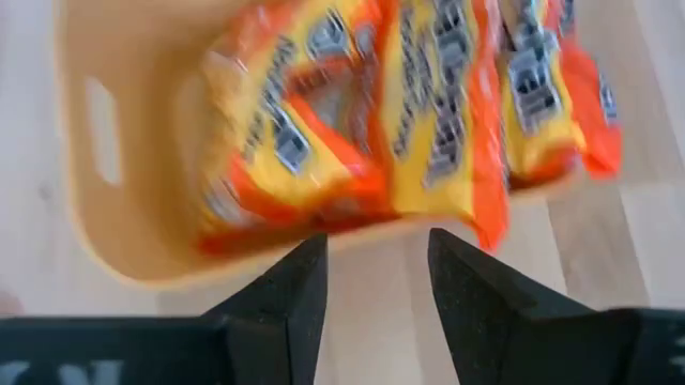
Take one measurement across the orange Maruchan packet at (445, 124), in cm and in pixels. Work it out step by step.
Physical span: about 5.0 cm
Edge pixels: (369, 127), (499, 122)
Span in the image = sqrt((499 - 369)^2 + (127 - 122)^2) = 130 px
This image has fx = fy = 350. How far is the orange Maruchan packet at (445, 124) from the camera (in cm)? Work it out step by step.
Distance = focal length * physical span / span in the image = 350 * 5.0 / 130 = 13.5 cm
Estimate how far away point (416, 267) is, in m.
0.202
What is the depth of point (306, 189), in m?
0.146
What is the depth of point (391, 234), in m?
0.207
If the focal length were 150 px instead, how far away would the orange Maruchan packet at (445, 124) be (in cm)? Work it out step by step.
Distance = focal length * physical span / span in the image = 150 * 5.0 / 130 = 5.8 cm
